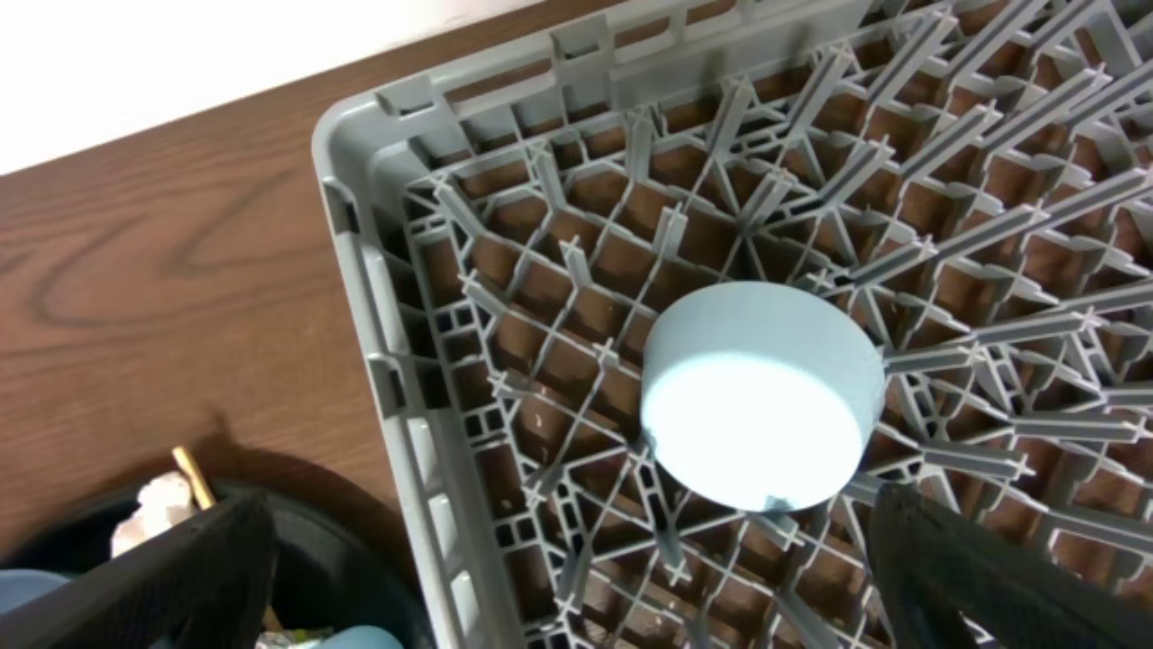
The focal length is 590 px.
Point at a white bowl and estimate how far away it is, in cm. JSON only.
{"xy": [762, 381], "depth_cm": 24.7}
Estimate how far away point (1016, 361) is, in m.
0.338
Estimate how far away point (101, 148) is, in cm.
42.3
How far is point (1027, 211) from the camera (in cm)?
31.1
